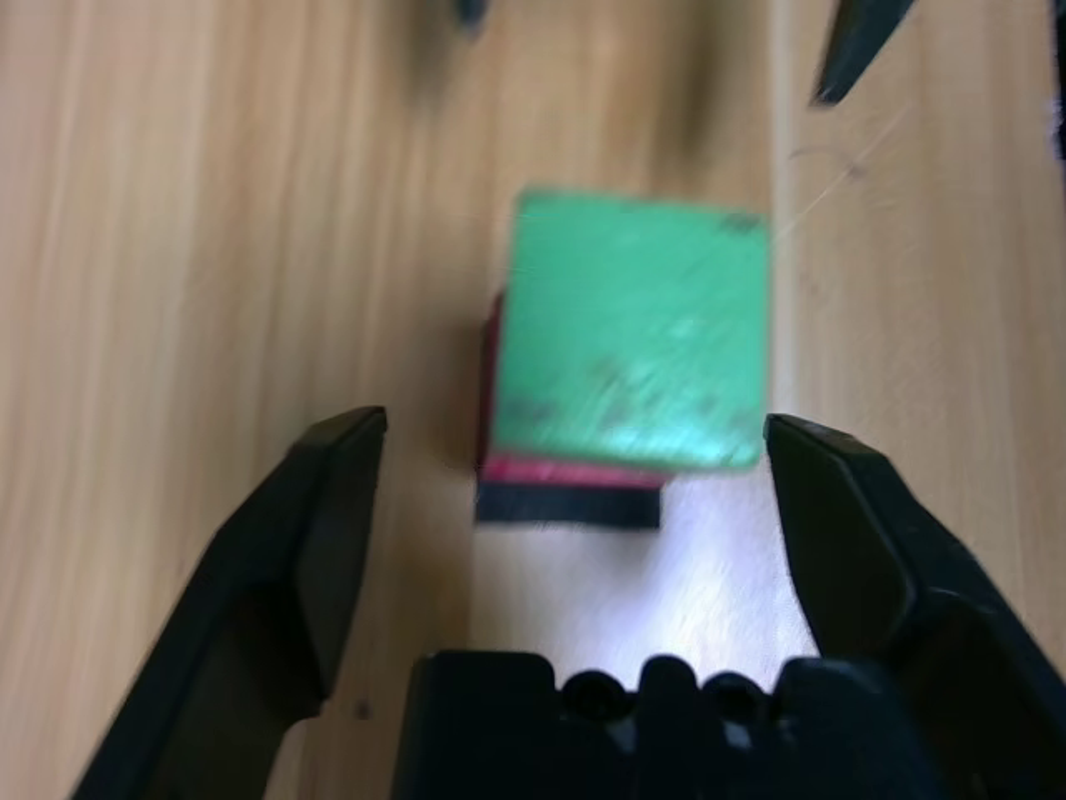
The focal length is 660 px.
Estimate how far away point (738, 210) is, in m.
0.189
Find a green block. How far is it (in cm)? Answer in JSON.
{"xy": [635, 342], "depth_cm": 10.2}
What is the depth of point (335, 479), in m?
0.093
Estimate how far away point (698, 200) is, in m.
0.189
